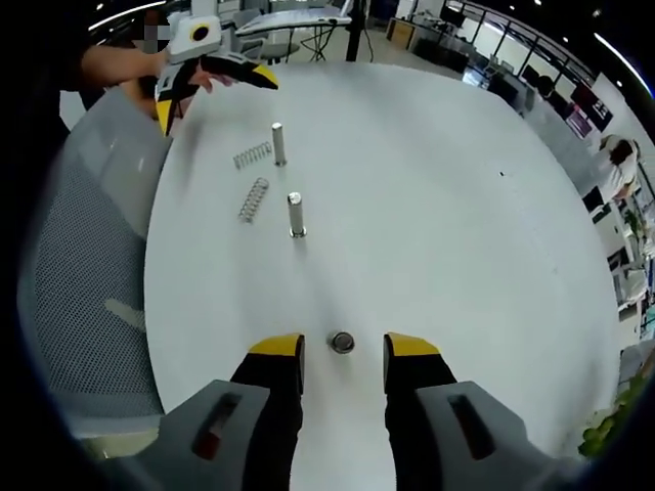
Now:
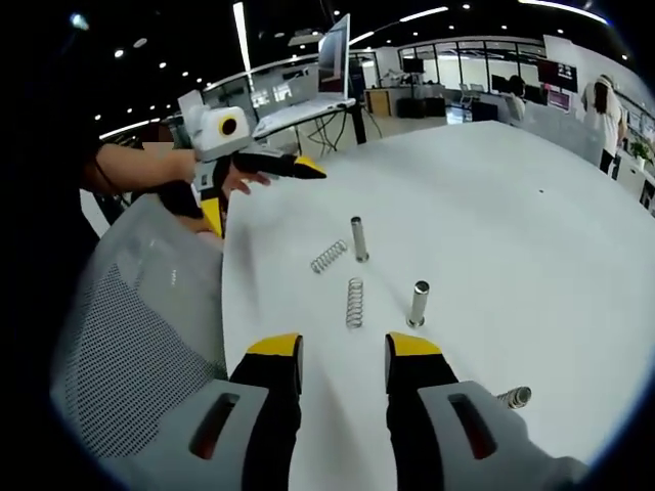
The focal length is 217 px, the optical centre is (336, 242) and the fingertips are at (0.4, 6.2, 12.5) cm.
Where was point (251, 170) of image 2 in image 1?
[215, 71]
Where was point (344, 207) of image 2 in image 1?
[296, 116]
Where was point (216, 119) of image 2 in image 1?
[189, 26]
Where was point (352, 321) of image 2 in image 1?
[244, 215]
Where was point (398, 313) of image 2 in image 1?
[287, 221]
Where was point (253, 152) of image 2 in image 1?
[220, 56]
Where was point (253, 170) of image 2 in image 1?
[217, 72]
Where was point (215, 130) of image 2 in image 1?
[186, 36]
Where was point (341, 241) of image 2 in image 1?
[267, 144]
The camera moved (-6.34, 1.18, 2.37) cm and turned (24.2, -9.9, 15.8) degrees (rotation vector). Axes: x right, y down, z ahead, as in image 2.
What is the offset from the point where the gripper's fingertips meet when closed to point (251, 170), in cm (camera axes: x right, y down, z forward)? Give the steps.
Match in image 1: (215, 71)
Lens distortion: too large to triangulate
Depth by eye: about 29.2 cm
Right of the camera: about -12.7 cm
Down from the camera: about -10.7 cm
Offset = (right, down, depth) - fingertips = (-12.7, -10.7, 29.2) - (0.4, 6.2, 12.5) = (-13.1, -16.9, 16.7) cm
Is that point where the fingertips would close? no
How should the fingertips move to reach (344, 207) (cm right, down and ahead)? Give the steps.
Match in image 1: (296, 116)
Lens distortion: too large to triangulate
Depth by eye: about 36.3 cm
Right of the camera = (x - centre x) * depth / focal length = (344 - 336) * 36.3 / 217 = 1.3 cm
Down from the camera = (y - centre y) * depth / focal length = (207 - 242) * 36.3 / 217 = -5.9 cm
Offset = (right, down, depth) - fingertips = (1.3, -5.9, 36.3) - (0.4, 6.2, 12.5) = (0.9, -12.1, 23.8) cm
Is that point where the fingertips would close? no
